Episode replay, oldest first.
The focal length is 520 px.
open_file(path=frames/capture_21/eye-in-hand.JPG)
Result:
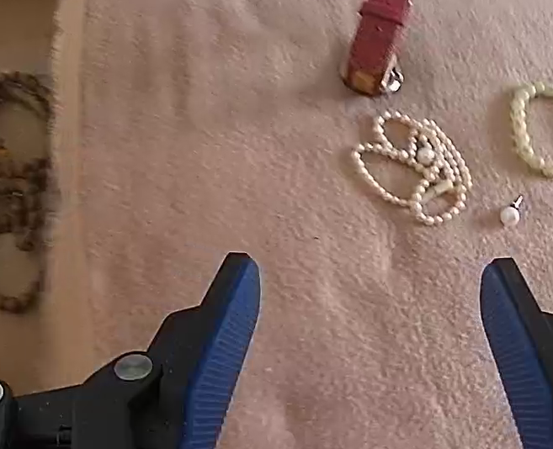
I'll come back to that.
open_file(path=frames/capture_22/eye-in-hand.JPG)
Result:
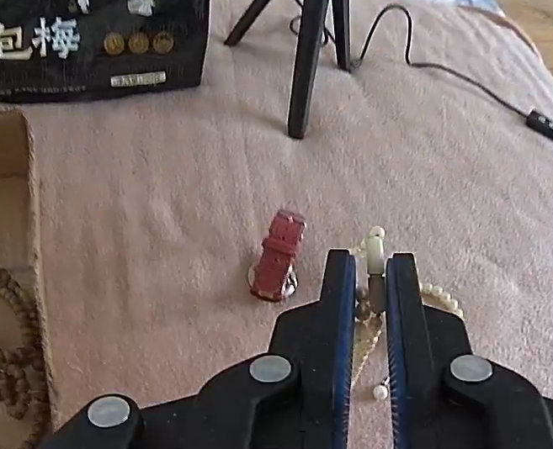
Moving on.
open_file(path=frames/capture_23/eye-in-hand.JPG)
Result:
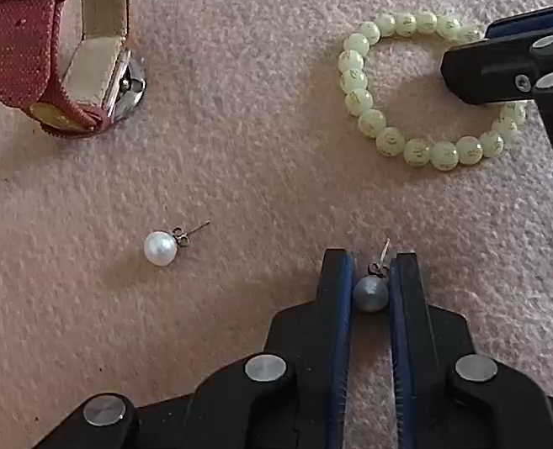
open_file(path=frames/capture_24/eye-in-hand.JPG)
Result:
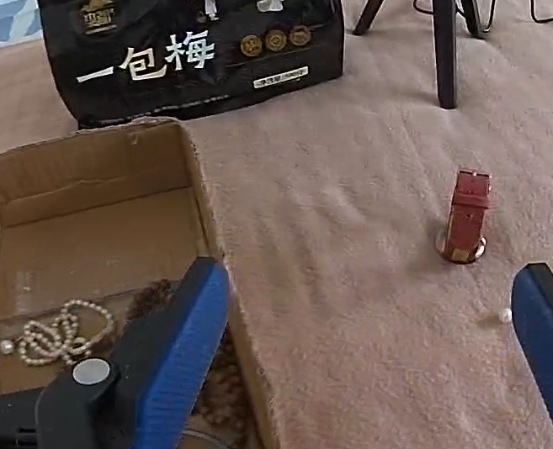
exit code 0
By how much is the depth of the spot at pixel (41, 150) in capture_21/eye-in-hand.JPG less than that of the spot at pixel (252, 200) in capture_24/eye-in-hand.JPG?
132 millimeters
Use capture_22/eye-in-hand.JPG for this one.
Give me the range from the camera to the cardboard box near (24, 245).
315 millimeters
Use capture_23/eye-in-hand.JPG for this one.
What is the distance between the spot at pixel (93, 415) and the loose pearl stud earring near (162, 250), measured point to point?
57 millimeters
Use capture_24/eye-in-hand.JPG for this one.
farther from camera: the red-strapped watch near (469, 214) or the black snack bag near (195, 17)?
the black snack bag
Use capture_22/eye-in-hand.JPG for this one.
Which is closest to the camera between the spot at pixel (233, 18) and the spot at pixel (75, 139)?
the spot at pixel (75, 139)
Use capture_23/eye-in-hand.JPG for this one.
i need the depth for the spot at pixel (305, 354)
90 millimeters
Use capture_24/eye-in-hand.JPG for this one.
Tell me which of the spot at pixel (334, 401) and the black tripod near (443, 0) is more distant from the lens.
the black tripod near (443, 0)
